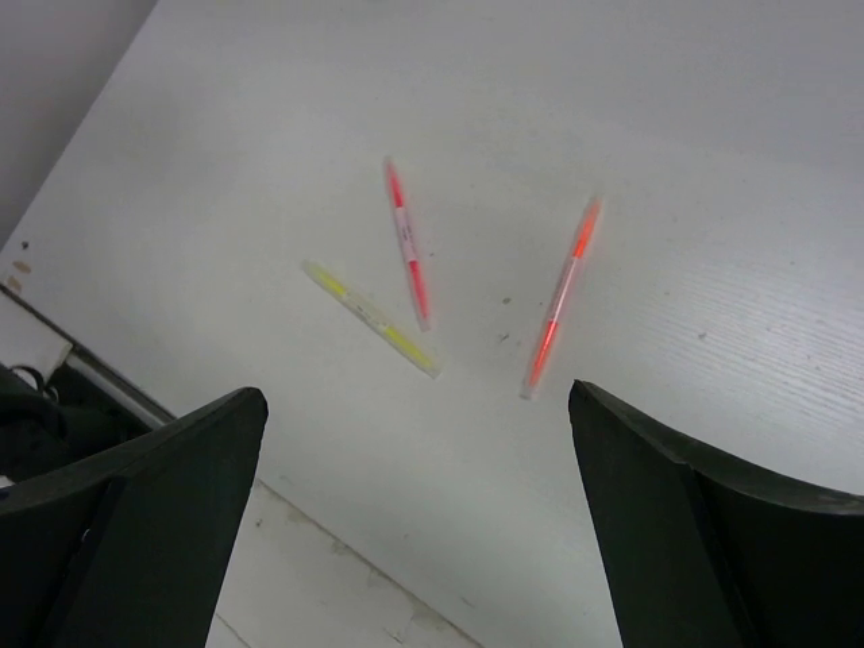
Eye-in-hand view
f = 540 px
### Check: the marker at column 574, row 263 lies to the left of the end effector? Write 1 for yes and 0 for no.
0

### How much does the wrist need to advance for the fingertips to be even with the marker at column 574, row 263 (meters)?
0.190 m.

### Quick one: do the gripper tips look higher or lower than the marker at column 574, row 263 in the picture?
Lower.

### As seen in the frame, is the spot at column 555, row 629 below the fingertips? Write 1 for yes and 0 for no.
1.

